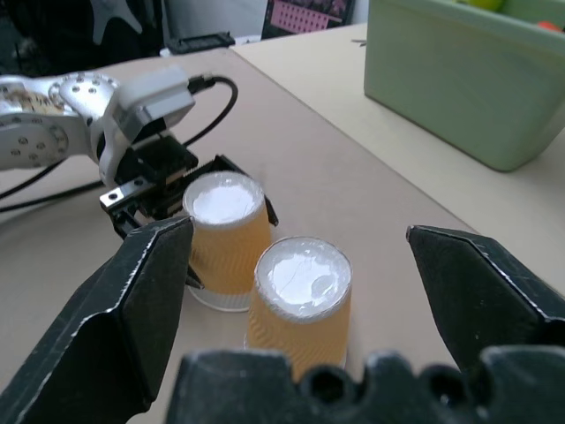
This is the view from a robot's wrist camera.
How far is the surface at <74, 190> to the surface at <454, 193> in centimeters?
39.7 centimeters
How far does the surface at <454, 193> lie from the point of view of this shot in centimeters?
37.9 centimeters
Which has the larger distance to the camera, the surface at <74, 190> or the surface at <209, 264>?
the surface at <74, 190>
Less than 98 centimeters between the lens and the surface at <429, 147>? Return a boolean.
true
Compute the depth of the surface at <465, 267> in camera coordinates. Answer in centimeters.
7.5 centimeters
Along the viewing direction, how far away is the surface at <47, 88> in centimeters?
28.1 centimeters
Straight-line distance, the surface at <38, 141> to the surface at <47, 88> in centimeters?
4.6 centimeters
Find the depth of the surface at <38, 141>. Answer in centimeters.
27.1 centimeters
